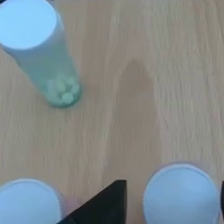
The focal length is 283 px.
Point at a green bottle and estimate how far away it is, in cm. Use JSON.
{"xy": [37, 45], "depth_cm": 11.0}
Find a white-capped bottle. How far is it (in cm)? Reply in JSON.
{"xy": [180, 203], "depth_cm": 9.1}
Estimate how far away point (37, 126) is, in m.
0.17
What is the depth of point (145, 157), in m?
0.16
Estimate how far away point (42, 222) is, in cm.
9.2
